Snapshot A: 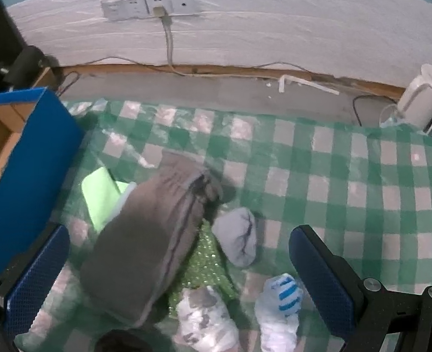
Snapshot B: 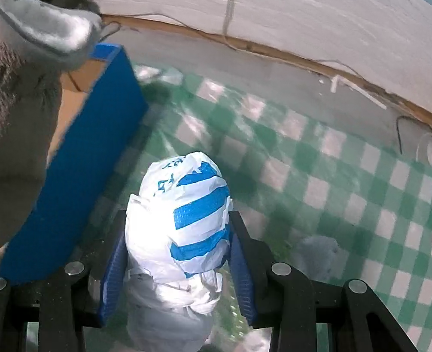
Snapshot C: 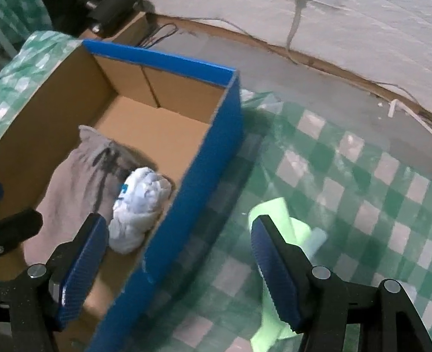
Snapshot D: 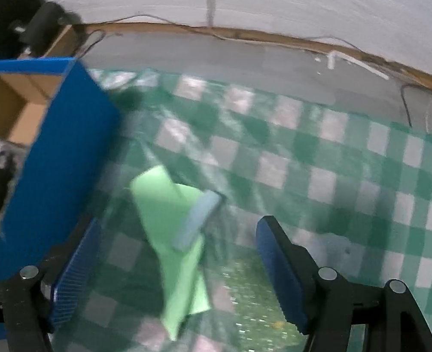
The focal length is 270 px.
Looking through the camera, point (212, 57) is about 80.2 centimetres away.
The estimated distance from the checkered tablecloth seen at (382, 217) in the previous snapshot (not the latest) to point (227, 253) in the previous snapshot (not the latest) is 19.9 centimetres.
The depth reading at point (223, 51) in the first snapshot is 85.1 centimetres.
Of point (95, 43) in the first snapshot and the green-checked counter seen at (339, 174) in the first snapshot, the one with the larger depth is point (95, 43) in the first snapshot.
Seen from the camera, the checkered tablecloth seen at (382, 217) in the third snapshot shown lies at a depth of 28.1 centimetres.
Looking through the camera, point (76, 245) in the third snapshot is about 8.5 centimetres away.
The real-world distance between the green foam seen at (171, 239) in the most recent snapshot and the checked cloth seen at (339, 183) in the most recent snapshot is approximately 18.8 centimetres.
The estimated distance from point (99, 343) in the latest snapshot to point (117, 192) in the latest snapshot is 16.8 centimetres.
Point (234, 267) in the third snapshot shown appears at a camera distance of 26.3 centimetres.
